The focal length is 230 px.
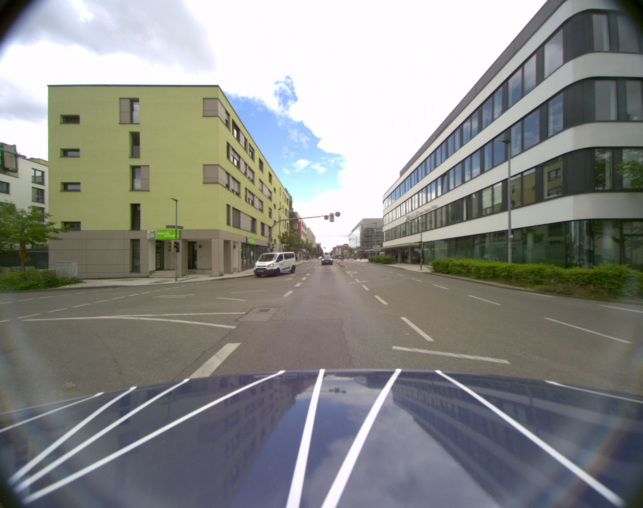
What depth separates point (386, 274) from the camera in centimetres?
1778

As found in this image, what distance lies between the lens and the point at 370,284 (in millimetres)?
12142

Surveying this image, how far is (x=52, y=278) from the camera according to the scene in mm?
13833

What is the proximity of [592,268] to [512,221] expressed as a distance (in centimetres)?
847

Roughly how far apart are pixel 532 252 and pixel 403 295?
45305 millimetres

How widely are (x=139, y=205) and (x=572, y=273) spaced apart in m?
28.2

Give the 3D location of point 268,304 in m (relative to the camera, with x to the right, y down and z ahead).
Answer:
(-1.96, 1.70, 8.09)

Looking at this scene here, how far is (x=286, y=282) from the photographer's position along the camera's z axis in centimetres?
1496

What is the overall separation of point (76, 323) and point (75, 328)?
2.69 ft

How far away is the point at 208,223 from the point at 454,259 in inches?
793

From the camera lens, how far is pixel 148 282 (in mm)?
16515

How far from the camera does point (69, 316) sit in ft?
23.5

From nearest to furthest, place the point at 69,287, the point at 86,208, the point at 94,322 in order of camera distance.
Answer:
the point at 94,322 → the point at 69,287 → the point at 86,208

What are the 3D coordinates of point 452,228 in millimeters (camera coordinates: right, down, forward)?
(13674, -3002, 23808)

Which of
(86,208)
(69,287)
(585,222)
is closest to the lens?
(585,222)

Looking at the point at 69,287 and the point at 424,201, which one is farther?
the point at 424,201

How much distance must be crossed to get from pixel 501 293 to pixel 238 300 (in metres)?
11.2

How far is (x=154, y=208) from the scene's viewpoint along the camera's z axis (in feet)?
62.5

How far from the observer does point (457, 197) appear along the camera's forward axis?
22.9 meters

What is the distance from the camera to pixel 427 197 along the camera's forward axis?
98.9 ft

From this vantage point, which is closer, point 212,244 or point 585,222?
point 585,222

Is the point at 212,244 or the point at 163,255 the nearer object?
the point at 212,244

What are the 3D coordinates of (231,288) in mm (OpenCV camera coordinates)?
(-5142, 1786, 12674)
